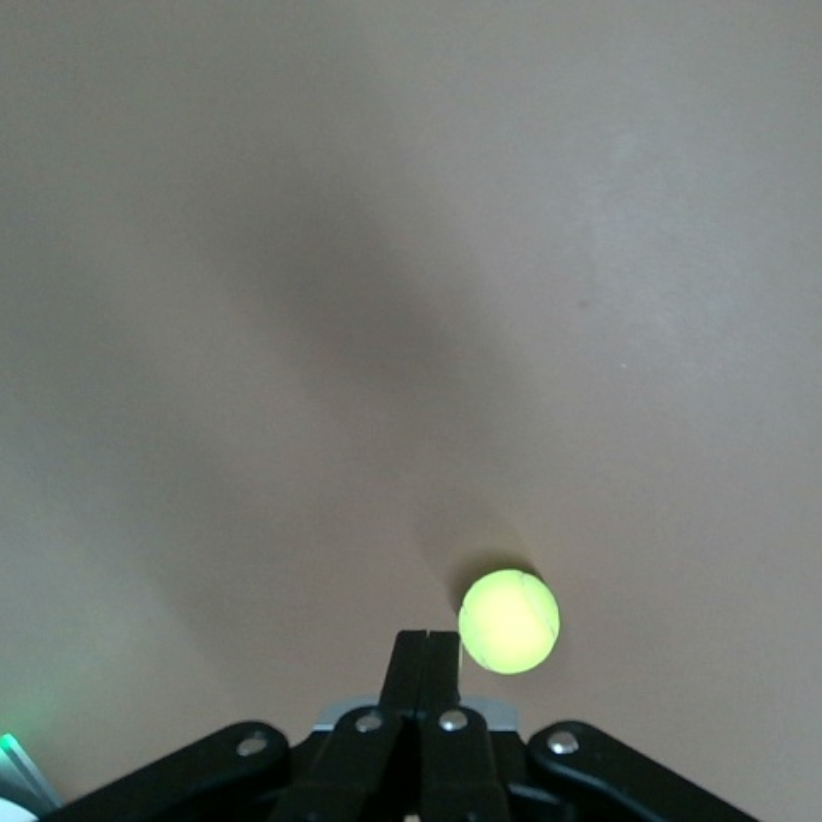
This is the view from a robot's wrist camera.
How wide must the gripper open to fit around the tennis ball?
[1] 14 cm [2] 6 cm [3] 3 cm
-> 2
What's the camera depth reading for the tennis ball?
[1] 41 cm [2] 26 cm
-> 1
